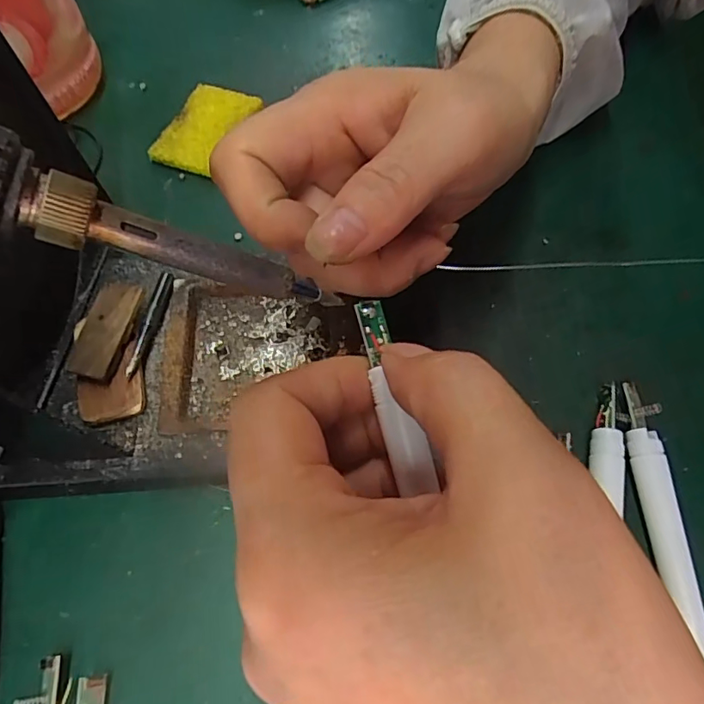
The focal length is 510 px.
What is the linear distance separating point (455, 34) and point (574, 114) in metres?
0.070

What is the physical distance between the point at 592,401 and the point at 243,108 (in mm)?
227

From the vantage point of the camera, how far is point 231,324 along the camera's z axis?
0.223 m

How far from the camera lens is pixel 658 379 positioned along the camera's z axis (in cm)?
20.3

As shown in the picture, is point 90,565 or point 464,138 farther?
point 90,565

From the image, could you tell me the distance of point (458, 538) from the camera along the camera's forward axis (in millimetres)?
86

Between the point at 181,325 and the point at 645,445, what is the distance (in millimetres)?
185

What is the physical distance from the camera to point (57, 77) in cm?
26.3

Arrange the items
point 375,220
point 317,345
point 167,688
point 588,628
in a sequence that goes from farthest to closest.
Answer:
point 317,345 > point 167,688 > point 375,220 > point 588,628

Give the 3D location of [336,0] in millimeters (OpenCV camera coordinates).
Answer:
(-10, -221, 323)

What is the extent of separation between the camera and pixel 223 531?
0.190 meters

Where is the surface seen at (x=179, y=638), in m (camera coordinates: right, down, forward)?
(-0.059, 0.098, 0.176)

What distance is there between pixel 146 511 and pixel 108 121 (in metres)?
0.218

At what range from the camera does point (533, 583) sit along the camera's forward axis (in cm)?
8.1

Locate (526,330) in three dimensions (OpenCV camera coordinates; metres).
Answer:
(0.075, -0.009, 0.220)

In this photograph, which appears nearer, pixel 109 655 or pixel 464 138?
pixel 464 138

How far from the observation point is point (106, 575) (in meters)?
0.185

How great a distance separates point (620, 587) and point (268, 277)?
0.290 ft

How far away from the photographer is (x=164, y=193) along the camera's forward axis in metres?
0.261

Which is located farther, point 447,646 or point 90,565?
point 90,565

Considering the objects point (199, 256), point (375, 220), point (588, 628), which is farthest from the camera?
point (375, 220)

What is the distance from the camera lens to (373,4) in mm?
318

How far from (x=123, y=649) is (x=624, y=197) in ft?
0.929
